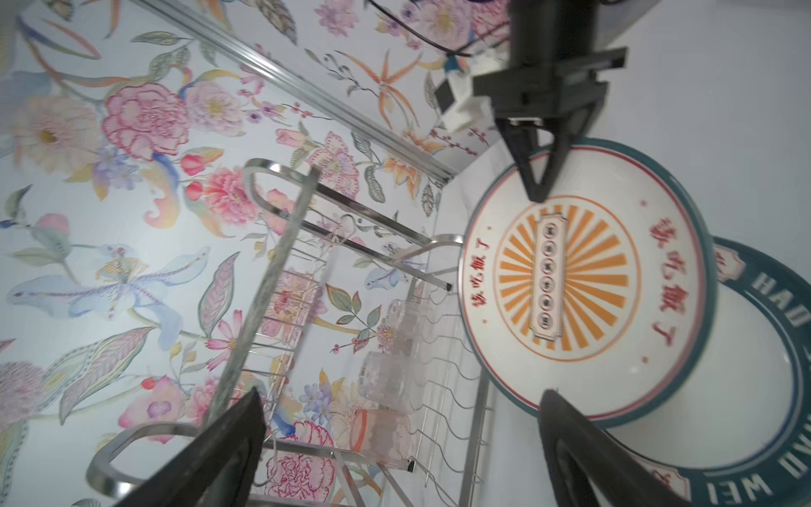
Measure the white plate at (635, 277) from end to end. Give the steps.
Actual size ≈ 19.0 cm
Edges: (468, 333), (710, 240)
Size in pixels = √((710 - 468)² + (333 - 240)²) = 259 px
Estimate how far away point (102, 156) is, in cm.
54.6
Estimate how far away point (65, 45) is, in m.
0.561
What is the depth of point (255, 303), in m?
0.246
